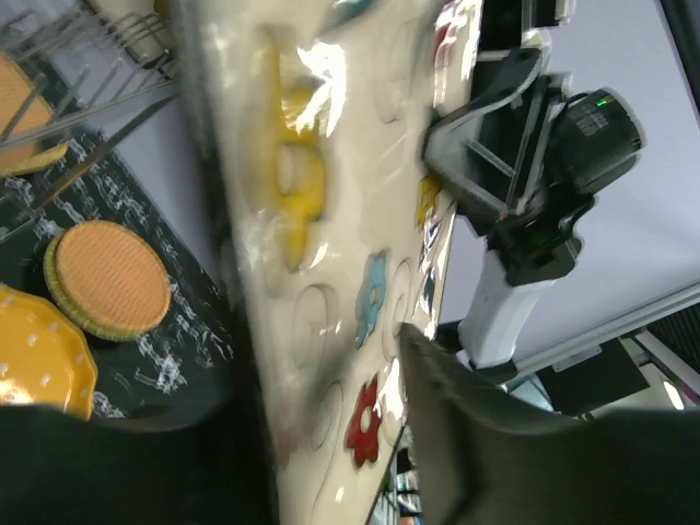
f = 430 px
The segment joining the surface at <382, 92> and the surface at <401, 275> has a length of 80 millimeters.
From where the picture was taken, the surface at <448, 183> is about 217 millimeters away.
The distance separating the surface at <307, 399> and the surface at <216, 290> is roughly 839 millimeters.
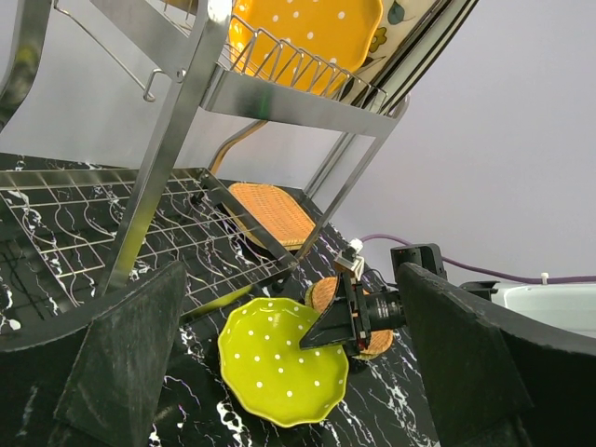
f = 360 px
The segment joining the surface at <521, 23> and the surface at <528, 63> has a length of 91 millimeters.
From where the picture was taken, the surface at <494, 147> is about 795 millimeters away.
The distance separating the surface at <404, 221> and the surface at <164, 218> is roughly 579 millimeters.
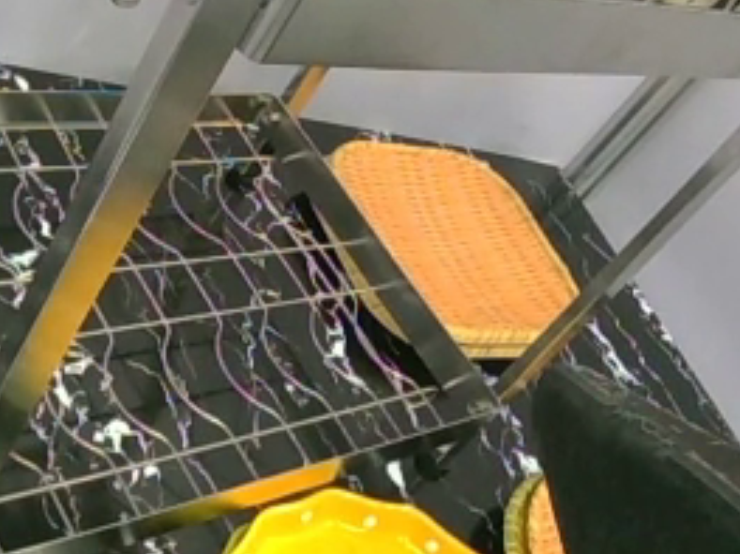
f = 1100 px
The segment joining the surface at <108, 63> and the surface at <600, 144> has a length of 524 millimeters.
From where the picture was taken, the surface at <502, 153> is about 1092 millimeters away.
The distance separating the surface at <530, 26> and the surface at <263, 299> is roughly 440 millimeters.
